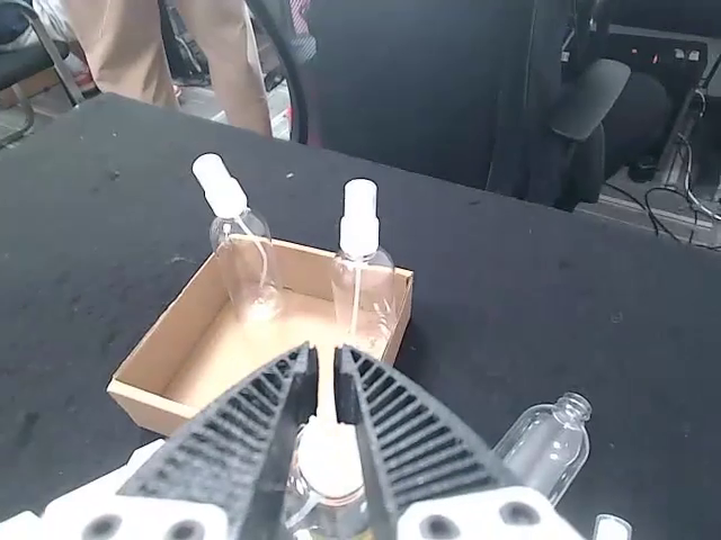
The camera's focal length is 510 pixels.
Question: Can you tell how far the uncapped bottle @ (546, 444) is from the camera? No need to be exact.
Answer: 29 cm.

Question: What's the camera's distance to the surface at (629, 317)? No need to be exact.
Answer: 36 cm.

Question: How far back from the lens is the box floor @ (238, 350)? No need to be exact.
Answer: 37 cm.

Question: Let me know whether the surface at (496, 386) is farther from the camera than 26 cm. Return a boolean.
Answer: True

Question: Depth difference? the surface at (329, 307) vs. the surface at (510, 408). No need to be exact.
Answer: 6 cm.

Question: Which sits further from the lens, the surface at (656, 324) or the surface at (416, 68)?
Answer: The surface at (416, 68).

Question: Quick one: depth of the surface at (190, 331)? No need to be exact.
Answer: 37 cm.

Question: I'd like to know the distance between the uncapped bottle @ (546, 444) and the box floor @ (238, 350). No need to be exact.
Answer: 21 cm.

